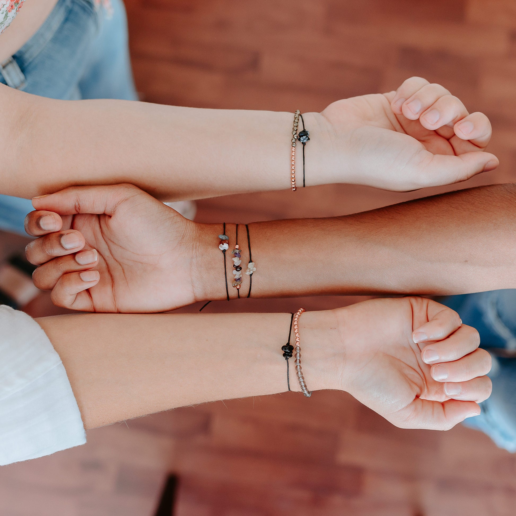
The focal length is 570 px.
> how long the black cord bracelet at 288,351 in real life
Report lengths in mm.
Around 53 mm
> What's the overall length of the bracelet at 298,354 in mm?
Around 61 mm
> Can you measure the black cord bracelet at 288,351 to the bracelet at 298,354 in mm?
Around 8 mm
